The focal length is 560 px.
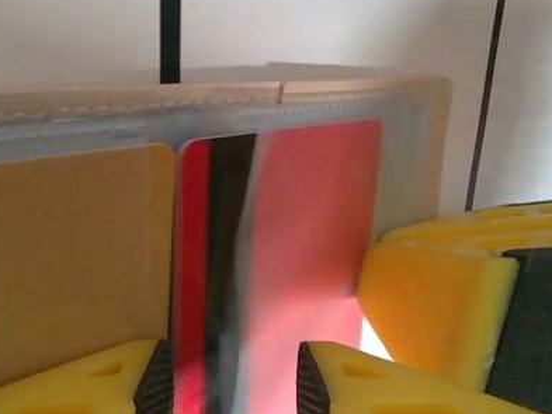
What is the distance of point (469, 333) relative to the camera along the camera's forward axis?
0.097 m

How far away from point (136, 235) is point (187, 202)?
0.037ft

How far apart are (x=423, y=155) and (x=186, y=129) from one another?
72 millimetres

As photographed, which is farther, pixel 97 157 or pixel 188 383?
pixel 188 383

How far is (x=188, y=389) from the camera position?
0.334 ft

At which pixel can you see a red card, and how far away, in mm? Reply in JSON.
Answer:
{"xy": [319, 218], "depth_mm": 116}

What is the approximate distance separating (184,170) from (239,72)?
0.86 inches

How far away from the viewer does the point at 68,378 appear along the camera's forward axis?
0.245ft

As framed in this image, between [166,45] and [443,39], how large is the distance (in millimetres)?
76

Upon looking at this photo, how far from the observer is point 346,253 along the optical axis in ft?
0.413

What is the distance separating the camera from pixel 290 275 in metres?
0.114

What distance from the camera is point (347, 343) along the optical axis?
135 mm

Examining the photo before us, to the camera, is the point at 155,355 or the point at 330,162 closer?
the point at 155,355

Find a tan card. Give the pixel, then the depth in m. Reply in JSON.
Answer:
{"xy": [47, 260], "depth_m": 0.074}

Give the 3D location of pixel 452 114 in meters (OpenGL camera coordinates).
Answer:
(0.046, 0.024, -0.147)

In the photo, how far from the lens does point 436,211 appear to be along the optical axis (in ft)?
0.501

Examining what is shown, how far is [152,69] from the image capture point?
3.41 inches

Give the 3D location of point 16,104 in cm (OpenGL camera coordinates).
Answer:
(-3.6, 1.4, -7.4)
